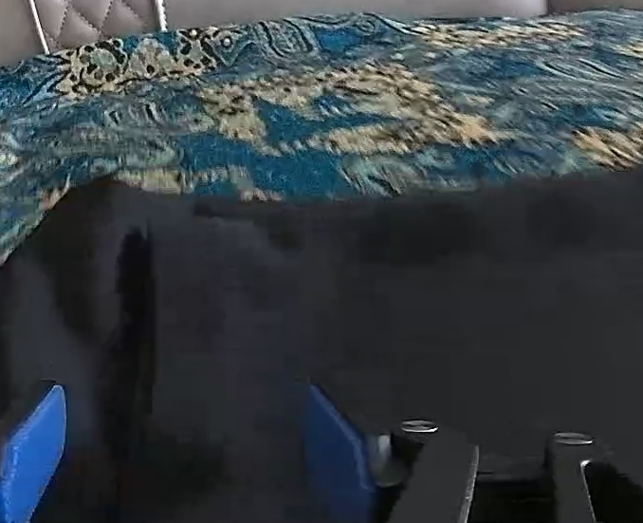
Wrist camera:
> How do point (207, 191) and point (281, 244) compare, which is closer to the camera? Format: JSON
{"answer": "point (281, 244)"}
> From where this photo was taken, how far away is point (276, 435)? I need it in meters. Format: JSON
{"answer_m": 0.188}
> Figure out whether point (549, 5) or point (53, 369) is nearer the camera. Format: JSON
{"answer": "point (53, 369)"}
> Give me the depth of point (381, 148). I need it in meters. Format: JSON
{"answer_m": 0.305}
> I need to know: is point (290, 132) over 0.7 m from the camera? Format: JSON
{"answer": false}
> How much is the distance from point (281, 244) to point (290, 132)? I need it in meters. Format: JSON
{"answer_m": 0.106}
